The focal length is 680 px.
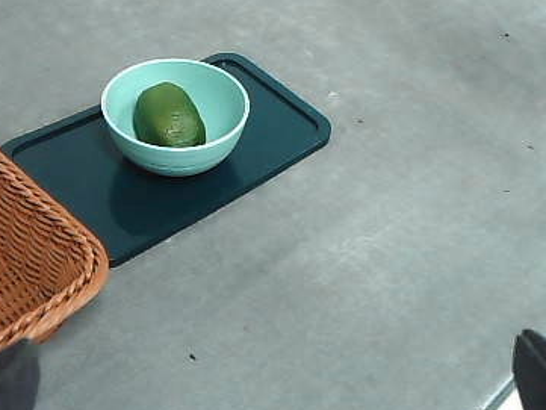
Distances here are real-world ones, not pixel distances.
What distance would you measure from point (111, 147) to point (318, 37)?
0.279 m

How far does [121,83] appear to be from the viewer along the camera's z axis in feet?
1.940

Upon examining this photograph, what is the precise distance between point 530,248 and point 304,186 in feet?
0.638

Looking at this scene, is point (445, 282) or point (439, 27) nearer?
point (445, 282)

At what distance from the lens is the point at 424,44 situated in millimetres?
766

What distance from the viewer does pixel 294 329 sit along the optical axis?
0.495m

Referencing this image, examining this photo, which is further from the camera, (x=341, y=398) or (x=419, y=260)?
(x=419, y=260)

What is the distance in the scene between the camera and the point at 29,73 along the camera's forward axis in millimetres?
667

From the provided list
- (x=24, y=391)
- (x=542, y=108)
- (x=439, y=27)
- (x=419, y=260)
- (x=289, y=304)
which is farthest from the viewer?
(x=439, y=27)

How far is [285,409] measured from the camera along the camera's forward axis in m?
0.453

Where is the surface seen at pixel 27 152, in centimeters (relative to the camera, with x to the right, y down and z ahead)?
(-21.0, -4.6, 59.1)

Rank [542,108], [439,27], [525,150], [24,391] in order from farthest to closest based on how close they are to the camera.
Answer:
[439,27] → [542,108] → [525,150] → [24,391]

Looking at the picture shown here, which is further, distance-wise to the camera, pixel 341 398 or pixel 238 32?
pixel 238 32

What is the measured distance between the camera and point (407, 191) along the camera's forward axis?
0.603 meters

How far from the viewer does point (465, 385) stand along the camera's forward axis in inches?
18.82

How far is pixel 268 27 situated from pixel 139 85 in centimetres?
21.4

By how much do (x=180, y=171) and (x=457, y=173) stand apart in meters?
0.251

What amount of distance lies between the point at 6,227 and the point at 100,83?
0.221m

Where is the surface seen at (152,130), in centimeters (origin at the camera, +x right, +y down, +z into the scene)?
(-10.1, -6.2, 57.0)

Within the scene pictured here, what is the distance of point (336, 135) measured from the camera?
0.647 meters

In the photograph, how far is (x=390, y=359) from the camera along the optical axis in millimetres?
486

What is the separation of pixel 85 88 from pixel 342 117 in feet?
0.819

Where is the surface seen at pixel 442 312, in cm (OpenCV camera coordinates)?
(12.7, 8.1, 51.7)
